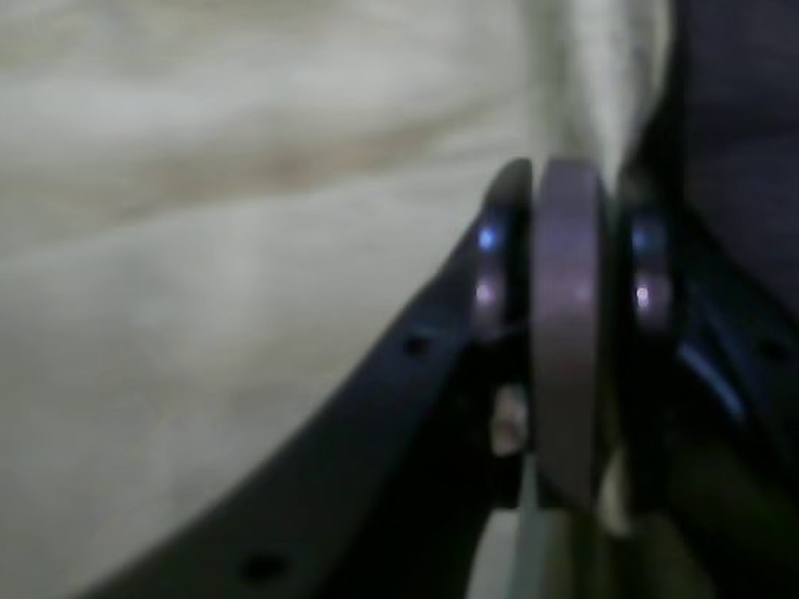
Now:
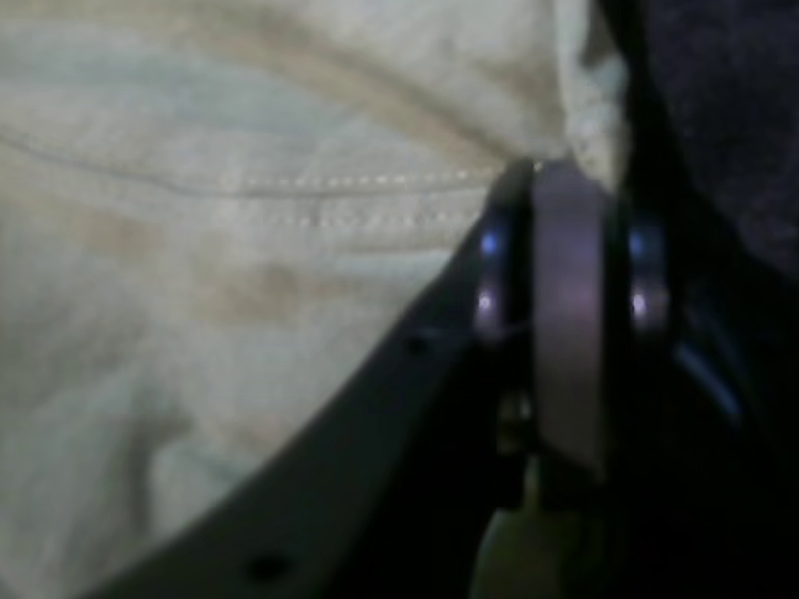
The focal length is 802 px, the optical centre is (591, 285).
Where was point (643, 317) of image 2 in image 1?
on the gripper
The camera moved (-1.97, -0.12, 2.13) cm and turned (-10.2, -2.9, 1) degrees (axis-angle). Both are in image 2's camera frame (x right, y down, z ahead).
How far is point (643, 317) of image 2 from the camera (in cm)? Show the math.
Match in image 1: it moves with the camera, so can't triangulate
Estimated depth ≈ 9.0 cm
